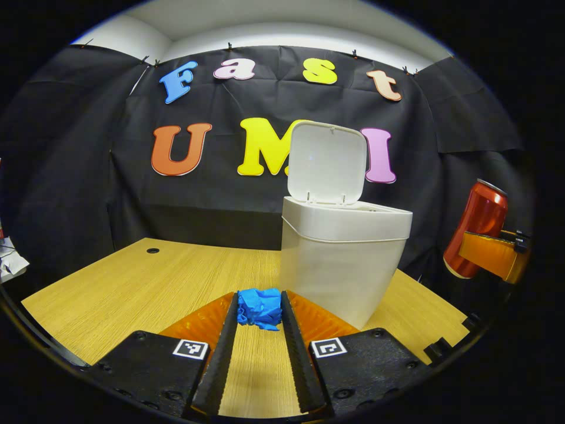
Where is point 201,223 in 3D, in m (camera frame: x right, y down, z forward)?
(-0.317, 0.051, 0.689)

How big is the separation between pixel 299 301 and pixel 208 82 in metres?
0.984

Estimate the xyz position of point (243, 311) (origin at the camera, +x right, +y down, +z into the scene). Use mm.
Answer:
(-27, 83, 117)

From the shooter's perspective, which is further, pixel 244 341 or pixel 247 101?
pixel 247 101

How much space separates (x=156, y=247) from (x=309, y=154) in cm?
63.2

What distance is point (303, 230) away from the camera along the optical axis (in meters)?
0.208

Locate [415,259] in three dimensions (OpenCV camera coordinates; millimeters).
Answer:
(682, 259, 748)

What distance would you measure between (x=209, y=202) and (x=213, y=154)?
0.223 metres

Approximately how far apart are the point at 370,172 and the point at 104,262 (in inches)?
40.64

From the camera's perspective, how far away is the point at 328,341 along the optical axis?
0.213 feet

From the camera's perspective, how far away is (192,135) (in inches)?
26.58

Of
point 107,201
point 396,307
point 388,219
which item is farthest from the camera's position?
point 107,201

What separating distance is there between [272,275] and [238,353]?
1.002ft

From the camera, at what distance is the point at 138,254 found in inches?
19.10

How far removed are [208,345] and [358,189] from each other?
15.93 inches

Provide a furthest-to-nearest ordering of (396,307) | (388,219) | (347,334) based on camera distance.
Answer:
(396,307), (388,219), (347,334)

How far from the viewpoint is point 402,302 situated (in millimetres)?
359

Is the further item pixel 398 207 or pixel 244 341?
pixel 398 207

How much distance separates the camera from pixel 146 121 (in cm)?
62.3

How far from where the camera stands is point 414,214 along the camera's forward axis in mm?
734

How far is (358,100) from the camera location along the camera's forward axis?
69.5 centimetres

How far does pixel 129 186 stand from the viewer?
2.095 feet

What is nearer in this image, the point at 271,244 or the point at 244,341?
the point at 244,341
